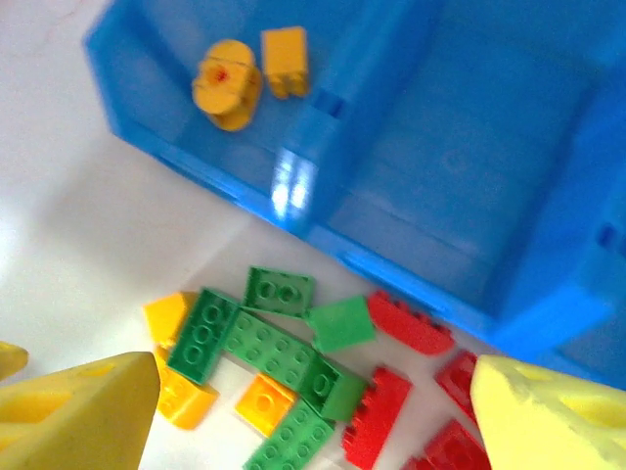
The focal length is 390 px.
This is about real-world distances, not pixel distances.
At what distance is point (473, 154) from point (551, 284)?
0.460ft

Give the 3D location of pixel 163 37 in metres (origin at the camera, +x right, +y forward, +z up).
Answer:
(-0.104, 0.270, 0.140)

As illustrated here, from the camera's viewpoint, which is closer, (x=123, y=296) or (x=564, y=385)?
(x=564, y=385)

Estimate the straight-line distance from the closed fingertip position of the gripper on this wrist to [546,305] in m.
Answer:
0.146

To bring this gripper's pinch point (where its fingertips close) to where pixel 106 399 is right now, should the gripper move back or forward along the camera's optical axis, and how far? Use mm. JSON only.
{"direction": "back", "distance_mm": 22}

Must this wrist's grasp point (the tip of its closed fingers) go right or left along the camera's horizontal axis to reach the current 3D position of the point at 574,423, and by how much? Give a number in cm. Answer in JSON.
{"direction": "right", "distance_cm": 4.1}

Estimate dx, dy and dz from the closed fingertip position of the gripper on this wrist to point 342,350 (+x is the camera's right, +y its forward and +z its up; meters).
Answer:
(0.022, 0.195, -0.053)

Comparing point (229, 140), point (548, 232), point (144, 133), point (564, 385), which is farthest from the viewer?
point (229, 140)

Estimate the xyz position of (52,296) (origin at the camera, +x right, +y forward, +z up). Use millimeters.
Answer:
(-221, 325, -52)

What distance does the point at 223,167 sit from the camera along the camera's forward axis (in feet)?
1.052

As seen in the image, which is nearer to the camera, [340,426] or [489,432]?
[489,432]

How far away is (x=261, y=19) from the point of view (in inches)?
13.31

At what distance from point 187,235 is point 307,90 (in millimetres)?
156

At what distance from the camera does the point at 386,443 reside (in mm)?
275

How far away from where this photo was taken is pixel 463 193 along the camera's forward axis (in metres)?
0.294

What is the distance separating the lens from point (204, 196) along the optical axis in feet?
1.059

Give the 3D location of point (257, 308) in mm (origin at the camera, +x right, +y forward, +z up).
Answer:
(-39, 279, -54)

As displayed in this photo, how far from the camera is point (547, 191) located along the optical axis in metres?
0.267

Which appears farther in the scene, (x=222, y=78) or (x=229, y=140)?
(x=229, y=140)

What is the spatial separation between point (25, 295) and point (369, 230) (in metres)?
0.298

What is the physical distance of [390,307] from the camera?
259 millimetres

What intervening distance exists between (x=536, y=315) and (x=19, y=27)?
0.504 m

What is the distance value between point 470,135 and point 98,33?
267 mm

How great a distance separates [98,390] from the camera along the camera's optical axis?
71 mm

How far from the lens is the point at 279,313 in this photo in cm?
27.7

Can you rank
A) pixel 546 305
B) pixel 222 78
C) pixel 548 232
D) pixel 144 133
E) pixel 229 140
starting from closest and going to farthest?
pixel 546 305 → pixel 548 232 → pixel 144 133 → pixel 222 78 → pixel 229 140

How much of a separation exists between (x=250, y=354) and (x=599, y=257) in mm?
217
